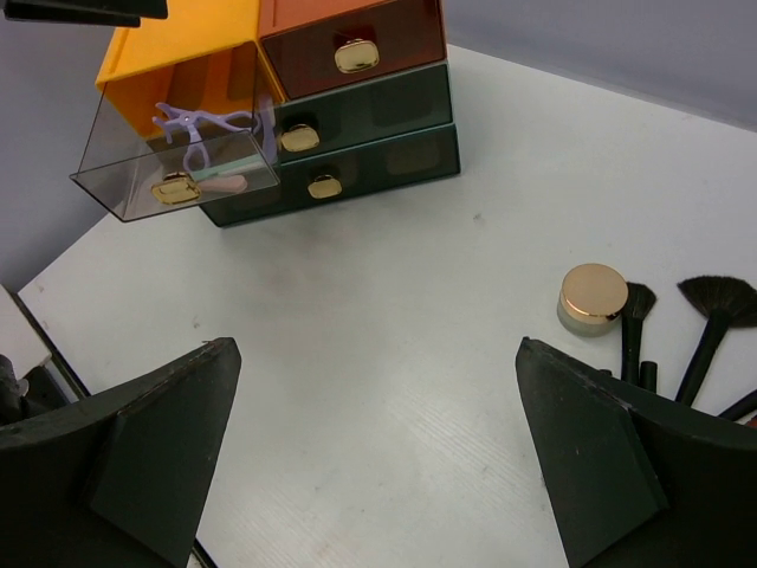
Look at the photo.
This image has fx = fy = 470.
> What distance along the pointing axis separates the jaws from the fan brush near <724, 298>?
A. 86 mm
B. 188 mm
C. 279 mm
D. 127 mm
B
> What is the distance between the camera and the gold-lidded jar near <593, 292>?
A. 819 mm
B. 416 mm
B
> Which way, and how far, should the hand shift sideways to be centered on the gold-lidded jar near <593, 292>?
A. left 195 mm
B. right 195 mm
B
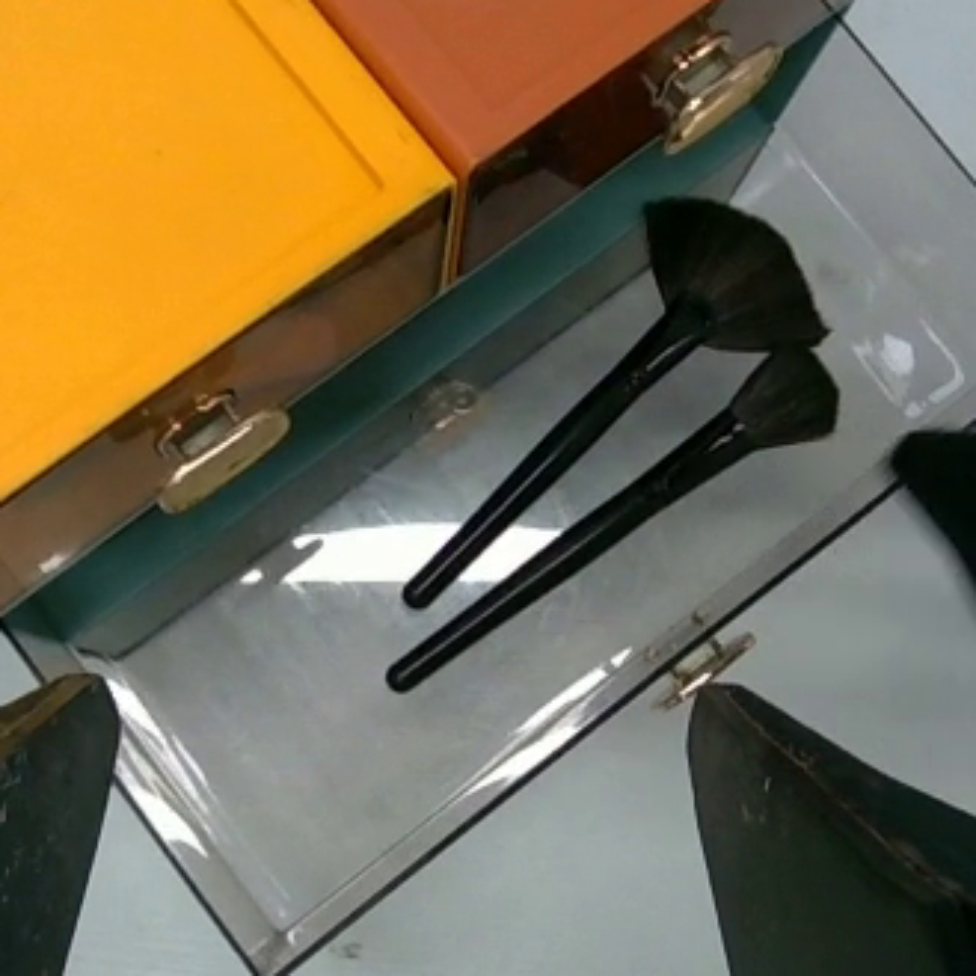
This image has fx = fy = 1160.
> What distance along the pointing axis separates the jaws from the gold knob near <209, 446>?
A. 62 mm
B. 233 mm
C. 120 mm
C
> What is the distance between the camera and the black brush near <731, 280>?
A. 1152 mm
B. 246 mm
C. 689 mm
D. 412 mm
D
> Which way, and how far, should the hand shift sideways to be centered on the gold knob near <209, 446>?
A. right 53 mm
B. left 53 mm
B
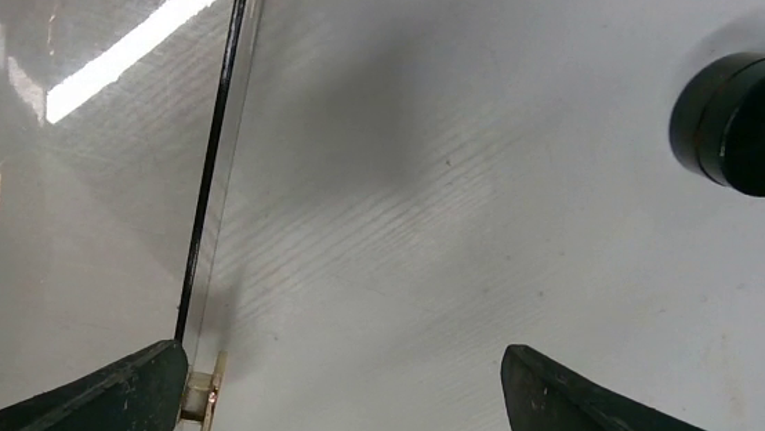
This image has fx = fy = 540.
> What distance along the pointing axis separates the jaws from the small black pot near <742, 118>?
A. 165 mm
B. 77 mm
B
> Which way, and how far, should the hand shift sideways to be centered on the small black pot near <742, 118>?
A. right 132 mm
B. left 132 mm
A
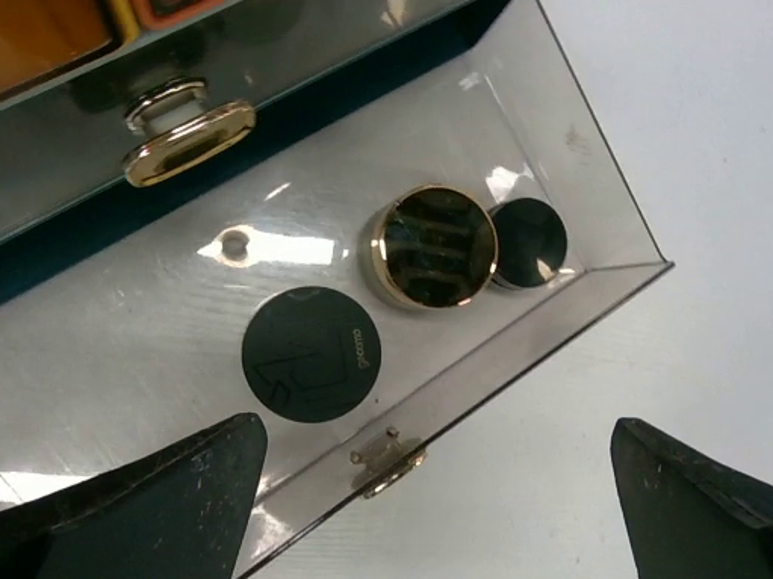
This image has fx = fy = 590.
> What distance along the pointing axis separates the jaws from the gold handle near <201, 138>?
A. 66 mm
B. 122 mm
A
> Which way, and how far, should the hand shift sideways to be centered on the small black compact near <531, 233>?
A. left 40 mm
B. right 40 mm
B
